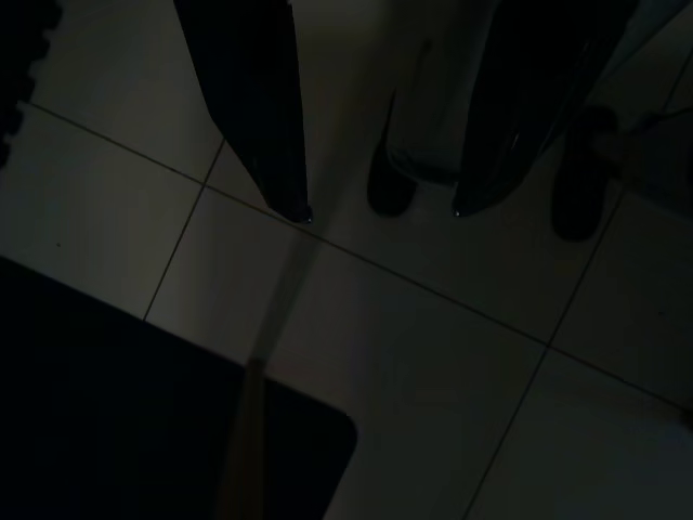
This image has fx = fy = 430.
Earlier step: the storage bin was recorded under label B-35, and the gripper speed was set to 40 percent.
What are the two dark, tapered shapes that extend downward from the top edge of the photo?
They appear to be the two fingers of the gripper.

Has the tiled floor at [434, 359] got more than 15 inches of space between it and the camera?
Yes.

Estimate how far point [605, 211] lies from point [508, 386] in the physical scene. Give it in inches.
12.1 inches.

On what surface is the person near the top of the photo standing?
On the tiled floor.

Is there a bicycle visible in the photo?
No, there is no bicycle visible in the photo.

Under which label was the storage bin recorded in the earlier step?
The storage bin was recorded under label B-35.

